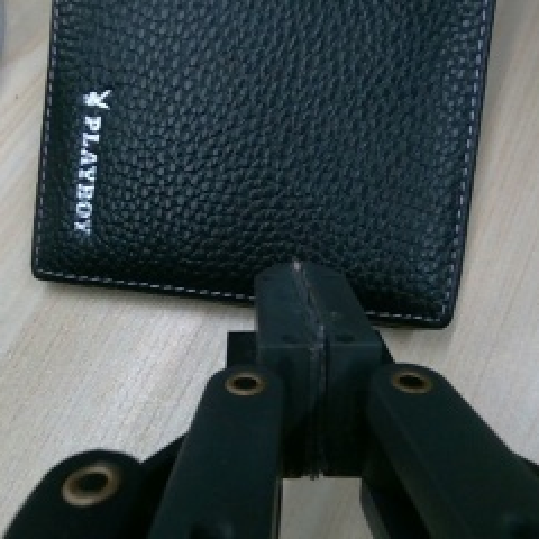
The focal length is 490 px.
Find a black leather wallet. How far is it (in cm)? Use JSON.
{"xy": [263, 122], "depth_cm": 11.6}
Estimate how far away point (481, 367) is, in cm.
10.8
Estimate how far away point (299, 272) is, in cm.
9.5
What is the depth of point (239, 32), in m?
0.117
